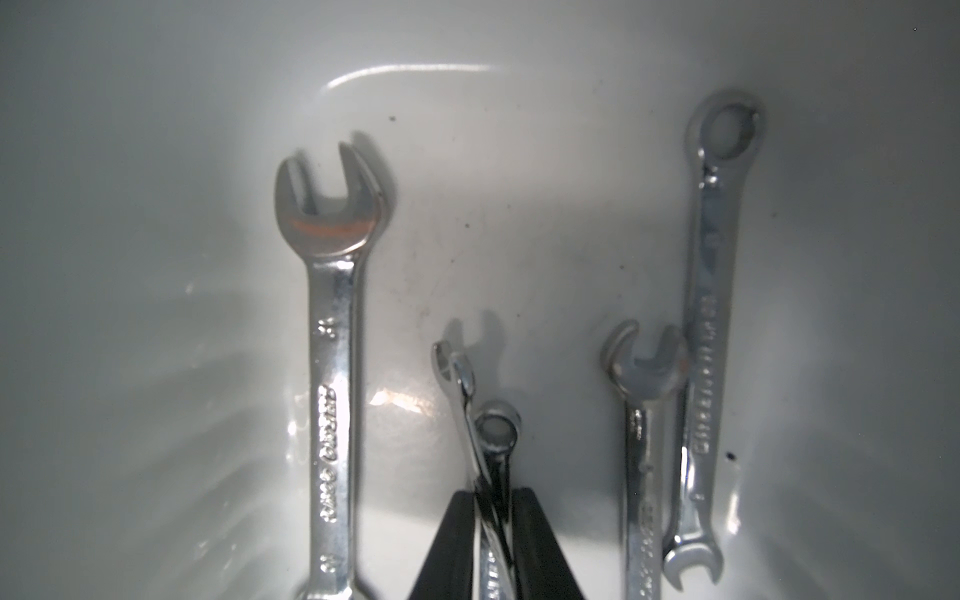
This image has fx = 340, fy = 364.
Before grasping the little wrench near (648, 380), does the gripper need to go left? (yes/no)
No

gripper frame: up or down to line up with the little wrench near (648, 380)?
Up

